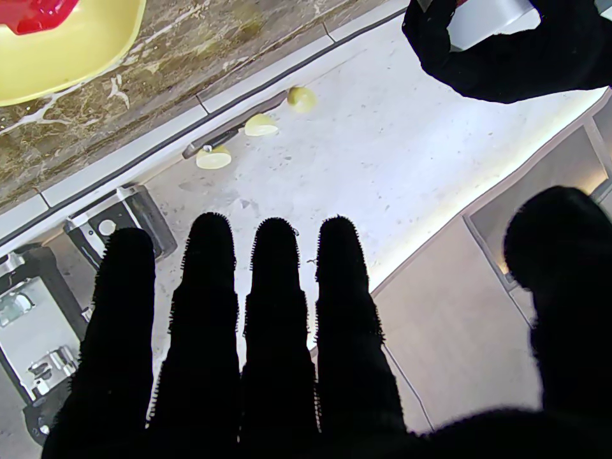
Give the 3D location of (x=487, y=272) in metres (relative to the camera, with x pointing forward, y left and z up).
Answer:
(0.572, -0.285, -0.068)

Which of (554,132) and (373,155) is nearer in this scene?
(373,155)

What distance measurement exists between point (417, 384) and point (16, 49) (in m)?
0.565

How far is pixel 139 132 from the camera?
442mm

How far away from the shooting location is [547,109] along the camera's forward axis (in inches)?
25.66

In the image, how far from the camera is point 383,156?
542 mm

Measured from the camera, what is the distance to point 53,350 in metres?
0.392

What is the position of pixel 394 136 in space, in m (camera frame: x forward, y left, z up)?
(0.555, -0.137, 0.146)

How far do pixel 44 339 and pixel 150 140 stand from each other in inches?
11.10

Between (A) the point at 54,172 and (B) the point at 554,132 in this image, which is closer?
(A) the point at 54,172

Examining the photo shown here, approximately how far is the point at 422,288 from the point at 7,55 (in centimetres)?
52.4

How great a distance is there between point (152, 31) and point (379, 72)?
41.4 cm

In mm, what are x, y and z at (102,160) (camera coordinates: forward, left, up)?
(438, 267, 90)

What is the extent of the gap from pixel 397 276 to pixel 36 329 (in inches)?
18.83

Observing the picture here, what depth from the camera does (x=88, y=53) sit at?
17.9 cm

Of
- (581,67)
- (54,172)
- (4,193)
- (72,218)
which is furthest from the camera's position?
(72,218)

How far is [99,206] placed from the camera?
442mm

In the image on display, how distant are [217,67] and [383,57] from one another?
0.312 meters

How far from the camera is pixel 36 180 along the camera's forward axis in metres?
0.362

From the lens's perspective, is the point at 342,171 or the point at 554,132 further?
the point at 554,132

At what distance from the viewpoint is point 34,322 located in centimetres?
39.5

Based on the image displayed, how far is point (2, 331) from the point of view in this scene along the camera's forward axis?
0.384 m

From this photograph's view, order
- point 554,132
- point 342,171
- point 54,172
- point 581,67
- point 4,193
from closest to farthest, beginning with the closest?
point 581,67 < point 4,193 < point 54,172 < point 342,171 < point 554,132
